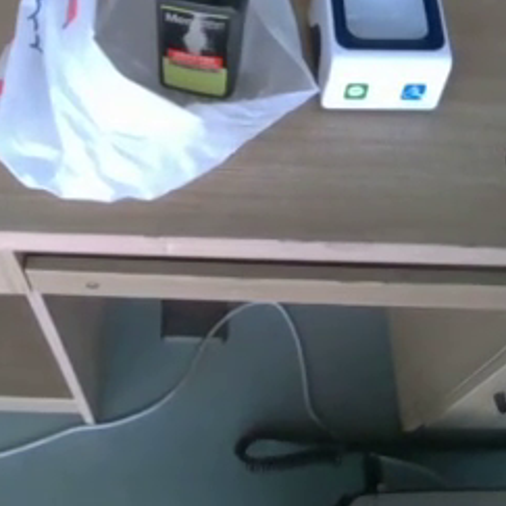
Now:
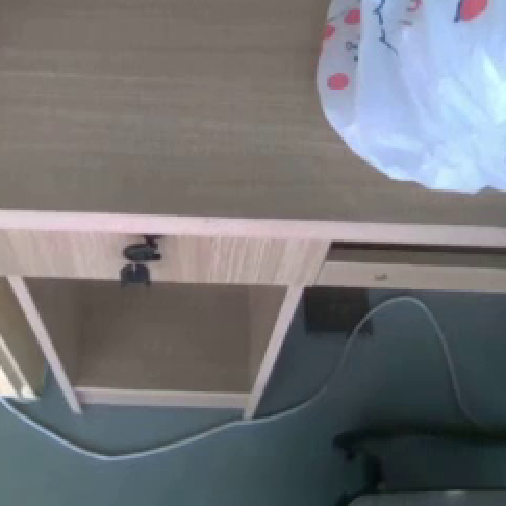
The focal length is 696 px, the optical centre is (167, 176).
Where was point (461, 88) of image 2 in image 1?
[65, 95]
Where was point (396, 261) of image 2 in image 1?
[95, 269]
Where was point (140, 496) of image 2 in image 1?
out of view
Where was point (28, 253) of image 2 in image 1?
out of view
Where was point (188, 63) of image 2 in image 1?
out of view
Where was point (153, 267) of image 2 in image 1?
out of view
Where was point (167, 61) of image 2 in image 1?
out of view
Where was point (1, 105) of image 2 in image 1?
out of view
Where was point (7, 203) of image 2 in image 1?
out of view
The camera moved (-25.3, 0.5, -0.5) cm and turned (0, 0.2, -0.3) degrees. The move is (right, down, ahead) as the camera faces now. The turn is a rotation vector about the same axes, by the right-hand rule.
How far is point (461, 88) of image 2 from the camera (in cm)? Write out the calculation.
In image 1: (65, 95)
Lens distortion: small
Corrected for the turn = (65, 95) rotated by (0, -0.2, 0.3) degrees = (63, 94)
Parallax in x = 63 - 461 = -398 px
Pixels from centre = 63 - 167 = -104 px
Depth = (focal length * move right - pixels from centre * move ahead) / parallax = (696 * (-25.3) - (-104) * (-0.5)) / (-398) = (-17608.8 - 52) / (-398) = -17660.8 / (-398) = 44.4 cm
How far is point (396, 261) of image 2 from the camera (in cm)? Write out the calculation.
In image 1: (95, 269)
Lens distortion: small
Corrected for the turn = (95, 269) rotated by (0, -0.2, 0.3) degrees = (92, 269)
Parallax in x = 92 - 396 = -304 px
Pixels from centre = 92 - 167 = -75 px
Depth = (focal length * move right - pixels from centre * move ahead) / parallax = (696 * (-25.3) - (-75) * (-0.5)) / (-304) = (-17608.8 - 37.5) / (-304) = -17646.3 / (-304) = 58.0 cm
